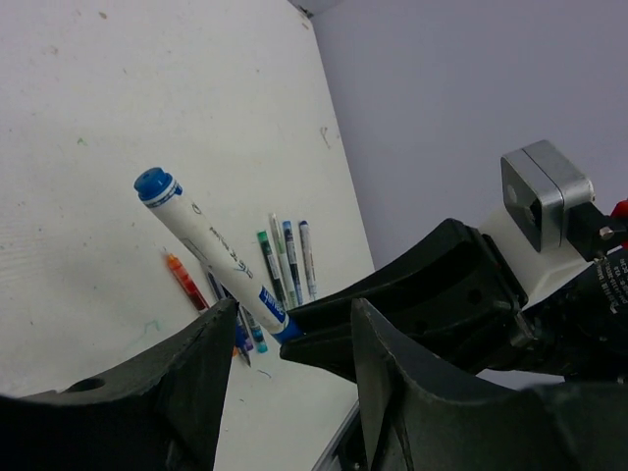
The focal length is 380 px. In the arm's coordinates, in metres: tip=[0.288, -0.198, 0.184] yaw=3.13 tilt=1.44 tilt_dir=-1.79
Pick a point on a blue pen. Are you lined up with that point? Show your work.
Blue pen: at (288, 235)
Going straight down, the gripper lands at: (47, 349)
Offset right in the picture ≈ 0.248 m
Offset up in the picture ≈ 0.193 m
Picture right, in the arm's axes = (cos(yaw), sin(yaw)) = (cos(3.13), sin(3.13)) = (-1.000, 0.012)
Picture up, in the arm's axes = (-sin(yaw), cos(yaw)) = (-0.012, -1.000)
Move = offset right · picture right + offset up · picture up = 0.248 · (-1.000, 0.012) + 0.193 · (-0.012, -1.000) = (-0.250, -0.190) m
New position = tip + move = (0.288, -0.198) + (-0.250, -0.190) = (0.038, -0.388) m
Distance to move = √((-0.250)² + (-0.190)²) = 0.314 m
Lined up (within 0.02 m)? 0.314 ≥ 0.02, so no
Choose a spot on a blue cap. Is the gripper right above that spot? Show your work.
Blue cap: at (153, 181)
Going straight down, the gripper lands at: (47, 349)
Offset right in the picture ≈ -0.046 m, ignoring height (the point only appears right of the landing spot because of the viewpoint)
Offset up in the picture ≈ 0.043 m
Picture right, in the arm's axes = (cos(yaw), sin(yaw)) = (cos(3.13), sin(3.13)) = (-1.000, 0.012)
Picture up, in the arm's axes = (-sin(yaw), cos(yaw)) = (-0.012, -1.000)
Move = offset right · picture right + offset up · picture up = -0.046 · (-1.000, 0.012) + 0.043 · (-0.012, -1.000) = (0.045, -0.044) m
New position = tip + move = (0.288, -0.198) + (0.045, -0.044) = (0.333, -0.242) m
Distance to move = √(0.045² + (-0.044)²) = 0.063 m
Lined up (within 0.02 m)? 0.063 ≥ 0.02, so no
